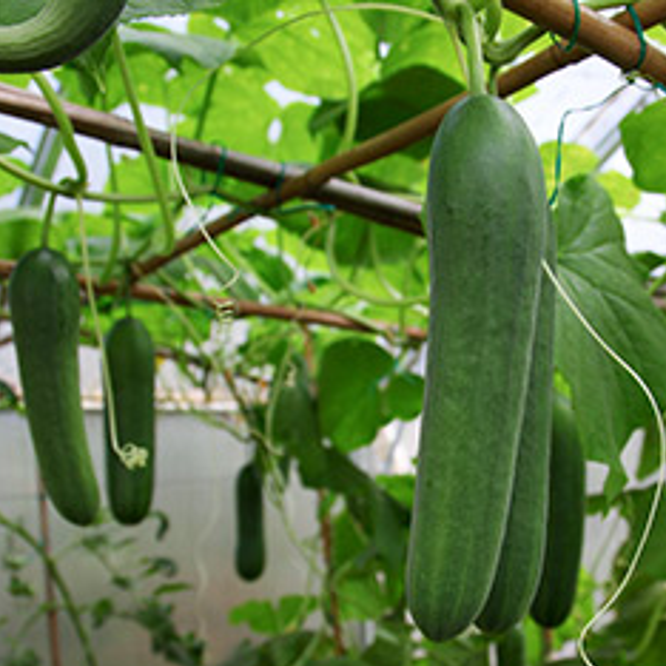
Query: What's the additional depth of the thin tendril seen at x=636, y=556 compared with the cucumber seen at x=471, y=357? I need it in inches. Reply in plain English.
Result: Behind the cucumber seen at x=471, y=357, at a greater camera distance, sits the thin tendril seen at x=636, y=556, by 3.1 inches.
Query: What's the distance from my viewpoint to the spot at x=619, y=297? I need it in inches. Reply in plain English.
Result: The camera sees the spot at x=619, y=297 at a depth of 25.0 inches.
Query: Tell me how far into the scene the spot at x=453, y=550 sits, measured from the camera. I need it in inches. Reply in plain English.
Result: The distance between the camera and the spot at x=453, y=550 comes out to 15.3 inches.
Query: Tell me the distance between the camera and the spot at x=434, y=505. I need it in inches. Reply in plain English.
Result: Measured from the camera, the spot at x=434, y=505 is 15.4 inches away.
